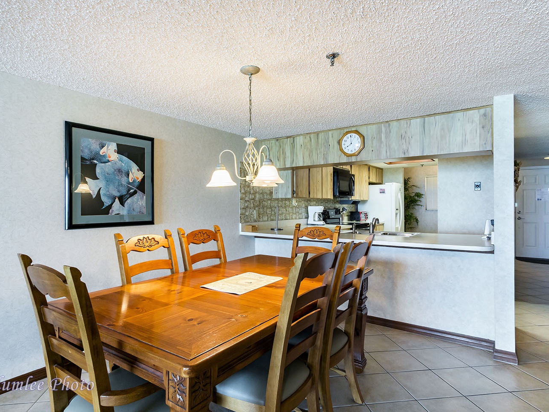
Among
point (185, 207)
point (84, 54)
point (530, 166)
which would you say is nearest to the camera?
point (84, 54)

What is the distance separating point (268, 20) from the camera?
152 cm

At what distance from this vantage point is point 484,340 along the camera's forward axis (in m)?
2.74

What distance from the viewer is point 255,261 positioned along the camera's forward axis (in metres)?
2.58

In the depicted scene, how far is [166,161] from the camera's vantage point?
10.2 feet

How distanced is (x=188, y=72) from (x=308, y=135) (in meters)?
1.96

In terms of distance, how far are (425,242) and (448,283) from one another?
41cm

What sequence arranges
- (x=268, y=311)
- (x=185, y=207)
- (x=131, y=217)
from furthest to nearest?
(x=185, y=207) → (x=131, y=217) → (x=268, y=311)

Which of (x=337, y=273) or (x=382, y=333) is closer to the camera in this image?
(x=337, y=273)

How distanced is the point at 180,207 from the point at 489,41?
8.97 ft

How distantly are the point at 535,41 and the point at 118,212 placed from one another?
3.01 metres

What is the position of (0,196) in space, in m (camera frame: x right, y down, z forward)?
(-1.80, -0.06, 2.09)

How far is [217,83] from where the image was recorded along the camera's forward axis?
90.3 inches

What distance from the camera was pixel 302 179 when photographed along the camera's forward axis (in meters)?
4.75

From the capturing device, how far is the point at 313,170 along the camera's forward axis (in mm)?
4928

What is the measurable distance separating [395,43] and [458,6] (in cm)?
35

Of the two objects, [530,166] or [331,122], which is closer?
[331,122]

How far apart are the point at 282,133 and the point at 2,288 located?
115 inches

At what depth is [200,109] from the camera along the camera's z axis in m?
2.91

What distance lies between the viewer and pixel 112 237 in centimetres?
267

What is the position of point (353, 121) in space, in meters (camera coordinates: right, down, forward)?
(0.80, -0.85, 3.27)

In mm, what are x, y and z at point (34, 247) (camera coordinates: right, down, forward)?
(-1694, 292, 2241)

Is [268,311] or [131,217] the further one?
[131,217]
